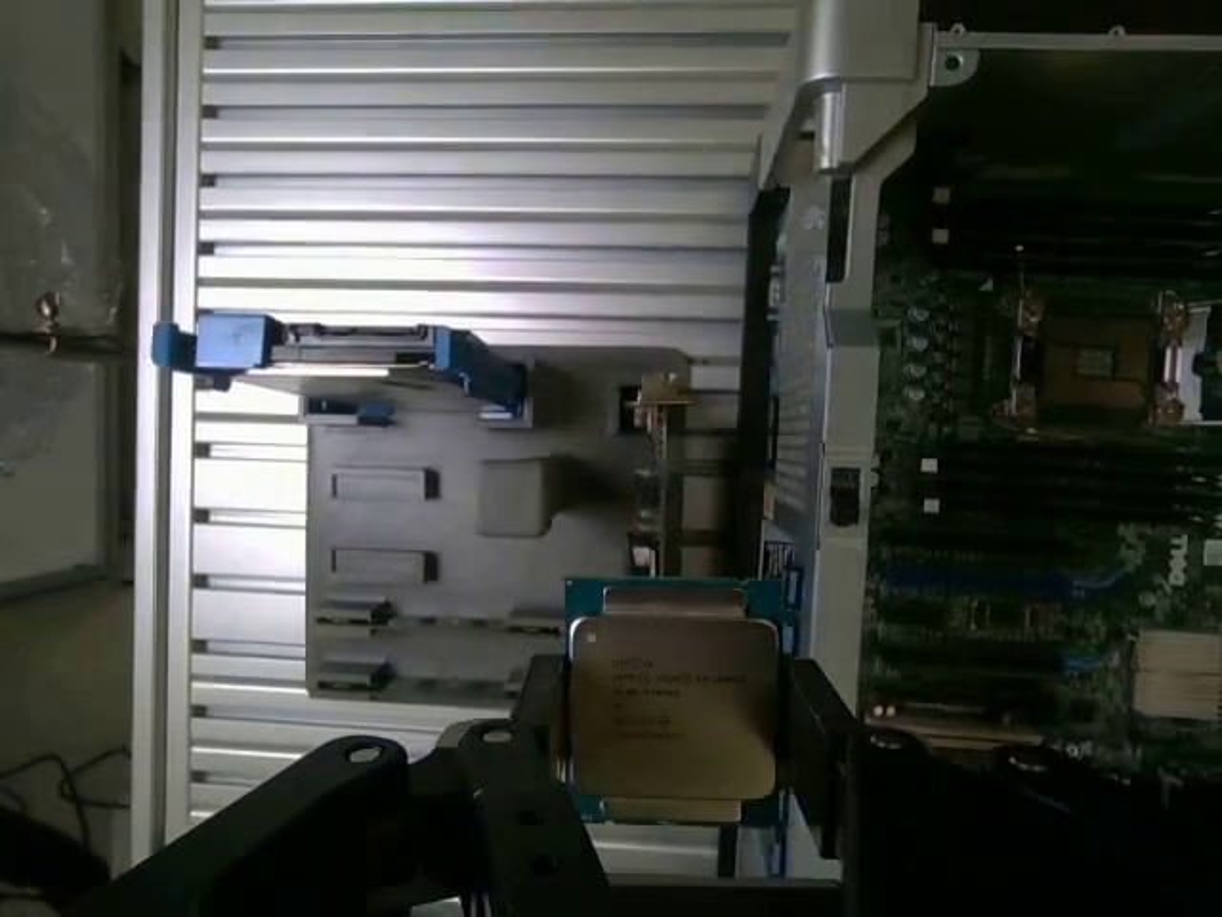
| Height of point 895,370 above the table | 15 millimeters |
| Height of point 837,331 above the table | 162 millimeters |
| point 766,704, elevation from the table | 282 millimeters |
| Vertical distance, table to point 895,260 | 16 millimeters |
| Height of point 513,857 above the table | 350 millimeters |
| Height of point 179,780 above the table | 0 millimeters |
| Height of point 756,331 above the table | 17 millimeters |
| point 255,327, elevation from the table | 158 millimeters |
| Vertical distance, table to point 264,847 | 349 millimeters |
